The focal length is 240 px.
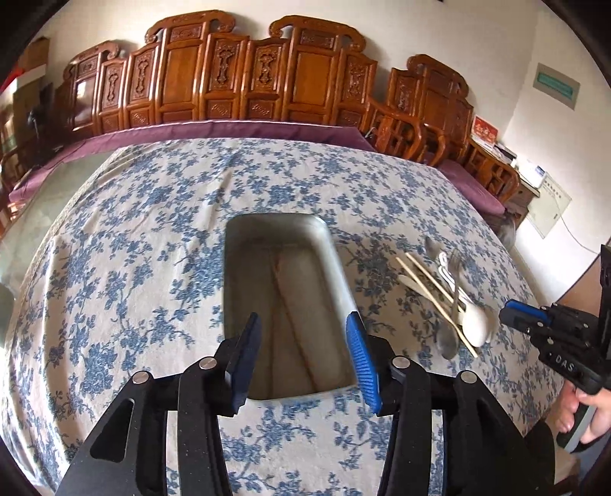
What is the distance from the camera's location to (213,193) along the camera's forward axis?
1.233ft

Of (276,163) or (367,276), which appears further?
(276,163)

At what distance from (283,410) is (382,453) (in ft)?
0.363

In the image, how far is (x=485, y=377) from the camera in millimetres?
227

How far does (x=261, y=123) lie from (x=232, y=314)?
104.4 cm

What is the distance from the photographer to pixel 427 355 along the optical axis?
0.245 m

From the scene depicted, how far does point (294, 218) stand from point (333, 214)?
0.397ft

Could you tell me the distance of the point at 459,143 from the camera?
123.1 centimetres

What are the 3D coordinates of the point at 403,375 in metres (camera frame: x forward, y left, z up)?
(0.069, -0.034, -0.040)

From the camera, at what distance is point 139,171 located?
402 mm

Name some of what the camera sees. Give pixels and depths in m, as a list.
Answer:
- purple cushion (229, 130): 0.879 m
- grey rectangular tray (338, 263): 0.246 m
- tablecloth (153, 267): 0.260 m
- white spoon (477, 324): 0.254 m
- fork (455, 260): 0.378 m
- metal spoon (447, 343): 0.258 m

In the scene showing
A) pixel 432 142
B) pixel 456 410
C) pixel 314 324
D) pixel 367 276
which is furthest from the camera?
pixel 432 142

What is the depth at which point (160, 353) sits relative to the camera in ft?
0.640

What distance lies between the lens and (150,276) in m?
0.251

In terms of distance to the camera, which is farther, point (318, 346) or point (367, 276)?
point (367, 276)

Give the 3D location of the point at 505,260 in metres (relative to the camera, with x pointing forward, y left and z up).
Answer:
(0.426, -0.497, -0.003)

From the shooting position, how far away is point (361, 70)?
0.944 meters

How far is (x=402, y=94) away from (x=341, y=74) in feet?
1.297
